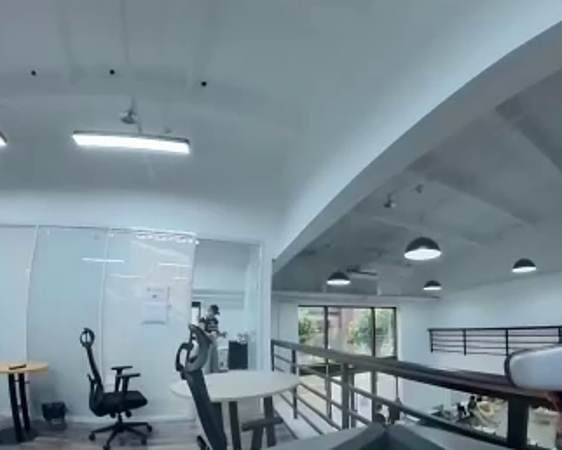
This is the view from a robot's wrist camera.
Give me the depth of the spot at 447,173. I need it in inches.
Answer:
roughly 151 in
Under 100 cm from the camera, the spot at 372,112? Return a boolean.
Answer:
false
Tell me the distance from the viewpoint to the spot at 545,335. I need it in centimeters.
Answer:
roughly 358 cm
